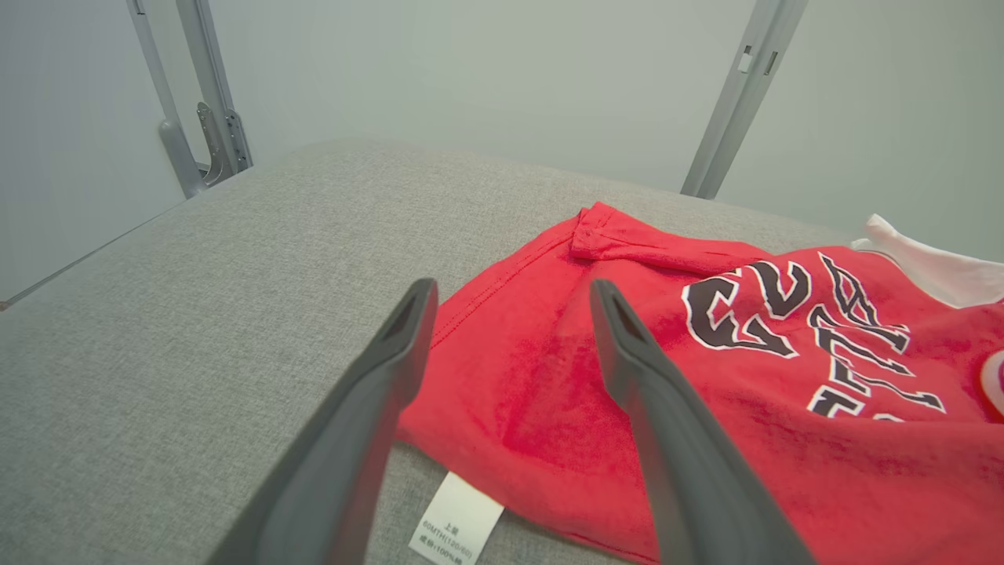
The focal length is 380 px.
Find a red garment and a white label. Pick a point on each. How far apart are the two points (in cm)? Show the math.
Red garment: at (887, 487), depth ≈ 15.7 cm
White label: at (458, 520), depth ≈ 15.0 cm
Difference across the image ≈ 18.8 cm
Depth difference = 15.7 - 15.0 = 0.7 cm
Straight-line distance = √(difference across the image² + depth difference²) = √(18.8² + 0.7²) = 18.8 cm
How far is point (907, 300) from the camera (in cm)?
25.5
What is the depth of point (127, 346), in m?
0.196
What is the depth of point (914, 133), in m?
0.598
